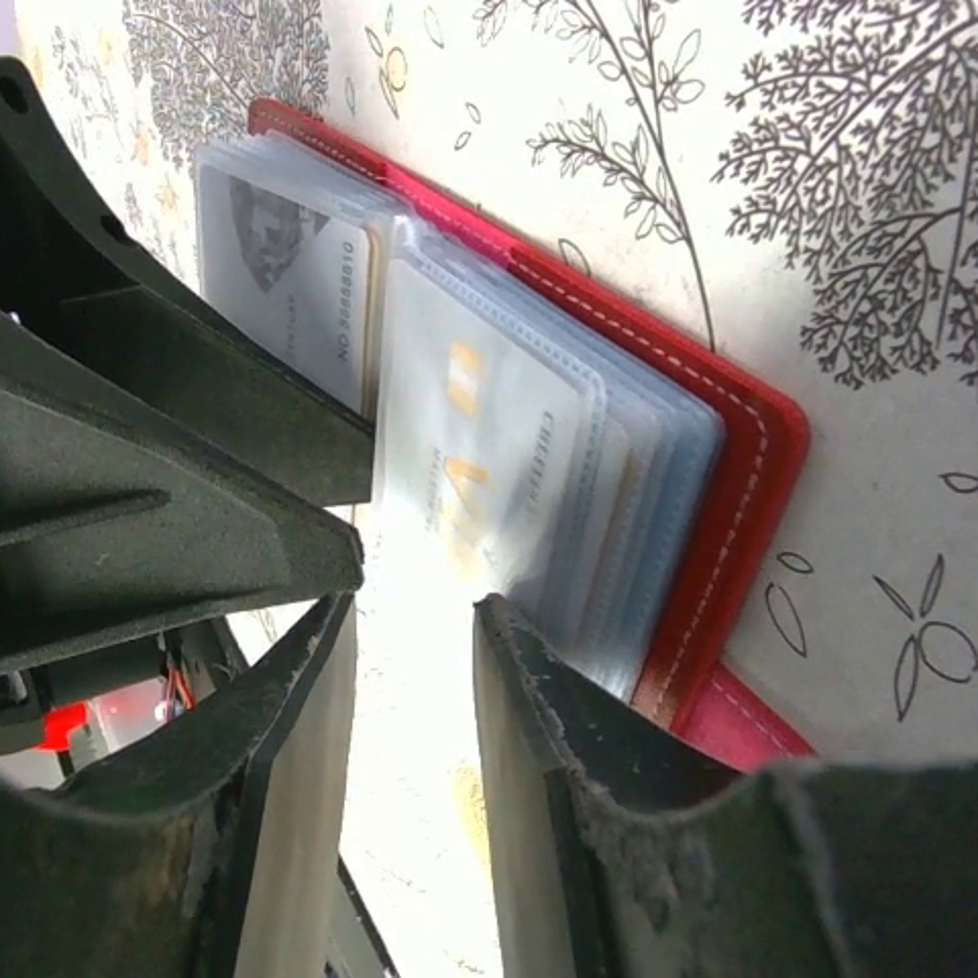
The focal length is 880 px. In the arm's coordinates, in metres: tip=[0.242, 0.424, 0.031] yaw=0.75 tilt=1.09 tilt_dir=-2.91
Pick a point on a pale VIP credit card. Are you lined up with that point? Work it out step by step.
Pale VIP credit card: pixel (286, 259)
Spot straight below the gripper: (534, 568)
Gap right in the picture: about -0.064 m
Gap up in the picture: about 0.049 m
Picture right, in the arm's axes = (cos(yaw), sin(yaw)) = (cos(0.75), sin(0.75)) = (0.732, 0.682)
Picture up, in the arm's axes = (-sin(yaw), cos(yaw)) = (-0.682, 0.732)
Move = gap right * picture right + gap up * picture up = -0.064 * (0.732, 0.682) + 0.049 * (-0.682, 0.732) = (-0.080, -0.008) m
New position = tip + move = (0.242, 0.424) + (-0.080, -0.008) = (0.162, 0.416) m
Distance to move = sqrt((-0.080)^2 + (-0.008)^2) = 0.080 m
Lined up (within 0.02 m)? 0.080 >= 0.02, so no
